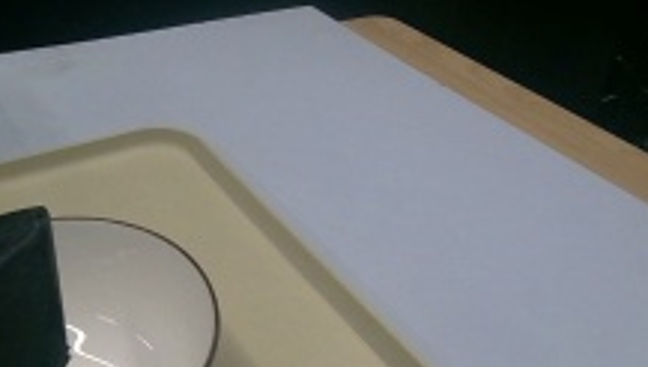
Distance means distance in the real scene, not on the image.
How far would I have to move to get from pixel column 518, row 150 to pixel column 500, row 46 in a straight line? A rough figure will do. About 1366 mm.
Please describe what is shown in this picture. The picture shows a white, dark-rimmed dish on a cream-coloured tray, which rests on a pale surface with a wooden edge beyond it, while a dark object partly covers the dish at the left.
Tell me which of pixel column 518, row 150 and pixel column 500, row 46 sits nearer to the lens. Pixel column 518, row 150.
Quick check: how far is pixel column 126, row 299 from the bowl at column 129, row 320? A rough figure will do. About 9 mm.
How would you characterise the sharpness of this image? Somewhat soft and slightly blurry
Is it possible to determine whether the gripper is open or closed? No, it cannot be determined
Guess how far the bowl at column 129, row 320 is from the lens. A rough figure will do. About 238 mm.
